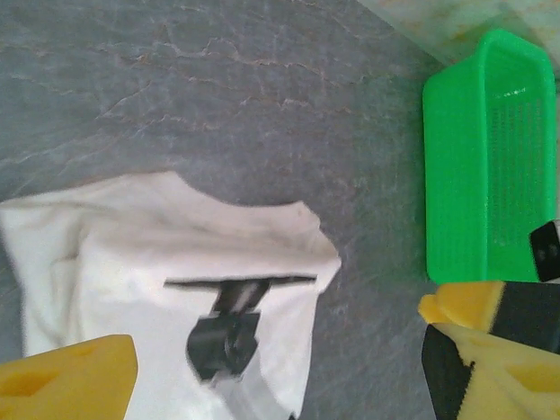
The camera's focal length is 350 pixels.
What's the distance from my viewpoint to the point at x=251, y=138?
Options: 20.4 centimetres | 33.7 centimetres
33.7 centimetres
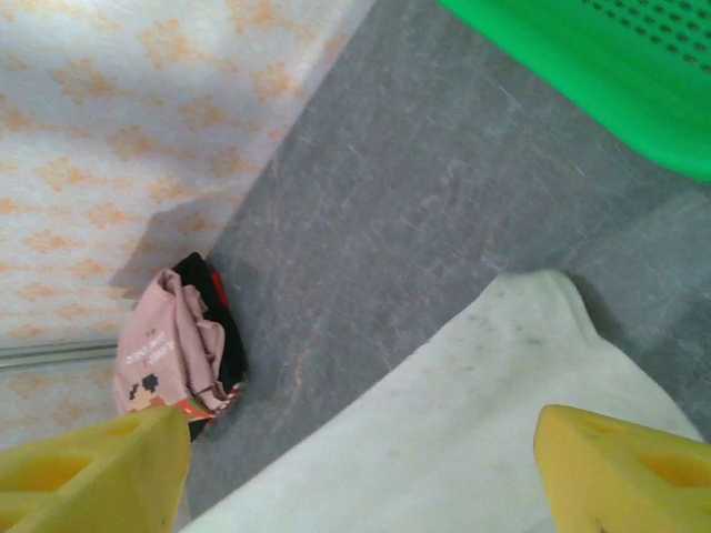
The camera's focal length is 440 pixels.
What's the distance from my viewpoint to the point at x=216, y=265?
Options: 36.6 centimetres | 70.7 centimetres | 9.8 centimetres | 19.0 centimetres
70.7 centimetres
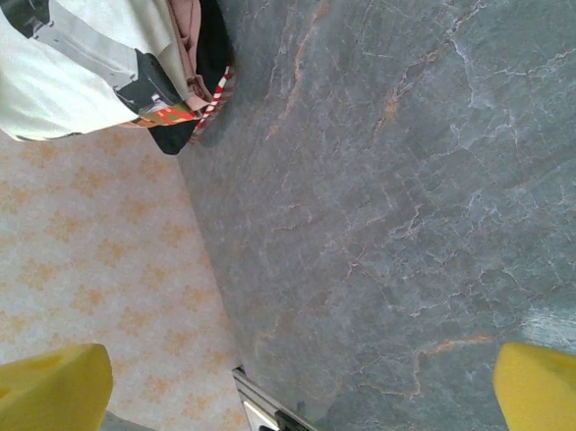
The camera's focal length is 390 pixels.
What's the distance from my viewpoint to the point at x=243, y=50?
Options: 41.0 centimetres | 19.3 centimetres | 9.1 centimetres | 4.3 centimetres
41.0 centimetres
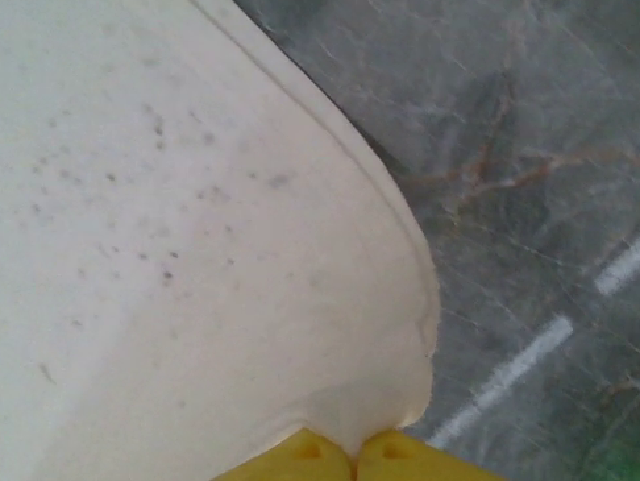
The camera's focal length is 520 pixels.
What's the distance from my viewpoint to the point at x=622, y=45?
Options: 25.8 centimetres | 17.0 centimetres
17.0 centimetres
